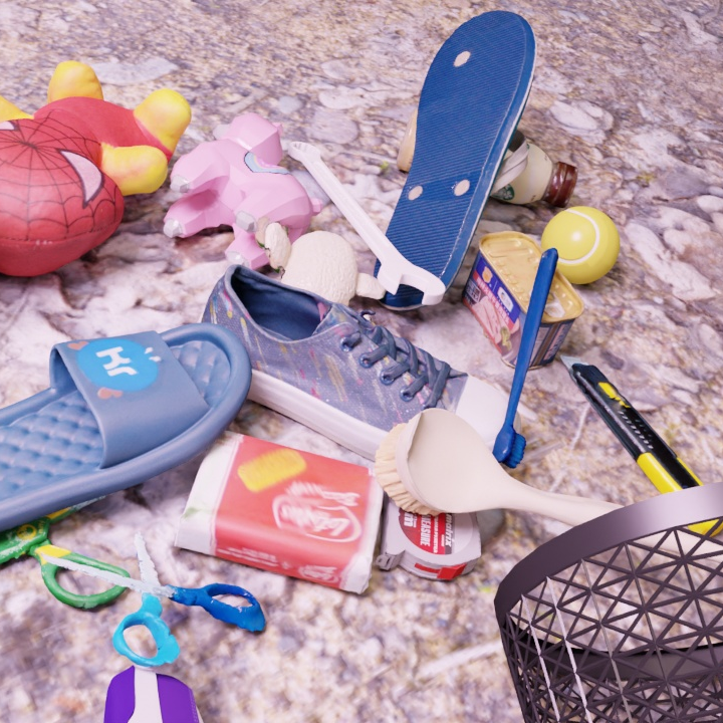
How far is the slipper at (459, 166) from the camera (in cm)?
75.4
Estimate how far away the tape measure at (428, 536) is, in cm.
57.1
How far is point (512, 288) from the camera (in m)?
0.690
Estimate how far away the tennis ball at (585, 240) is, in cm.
78.0
